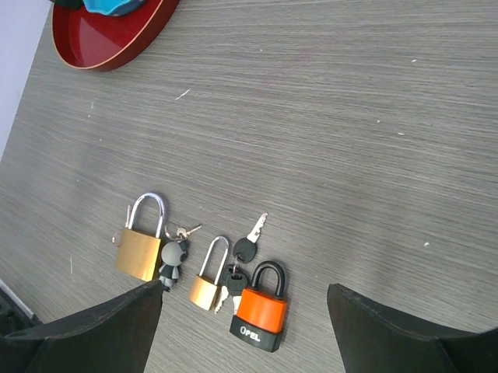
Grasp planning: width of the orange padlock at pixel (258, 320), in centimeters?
4.1 centimeters
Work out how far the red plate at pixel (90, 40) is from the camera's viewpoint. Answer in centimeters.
41.5 centimeters
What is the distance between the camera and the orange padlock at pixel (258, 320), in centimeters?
26.8 centimeters
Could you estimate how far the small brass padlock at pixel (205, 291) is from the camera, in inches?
12.2 inches
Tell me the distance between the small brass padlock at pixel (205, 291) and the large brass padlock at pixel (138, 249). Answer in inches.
3.9 inches
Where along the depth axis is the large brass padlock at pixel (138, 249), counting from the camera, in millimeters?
352 millimeters
